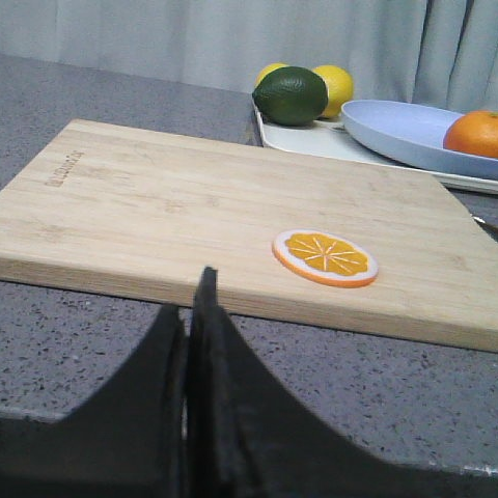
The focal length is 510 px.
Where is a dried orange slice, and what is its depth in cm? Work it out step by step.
Location: (324, 258)
Edges: (273, 245), (377, 271)
Size in pixels = sqrt((377 - 273)^2 + (271 - 245)^2) = 107 px
True size ≈ 5.7 cm
Depth = focal length * true size / size in pixels = 510 * 5.7 / 107 = 27.2 cm
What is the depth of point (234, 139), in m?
0.54
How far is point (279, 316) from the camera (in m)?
0.26
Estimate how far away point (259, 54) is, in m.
0.75
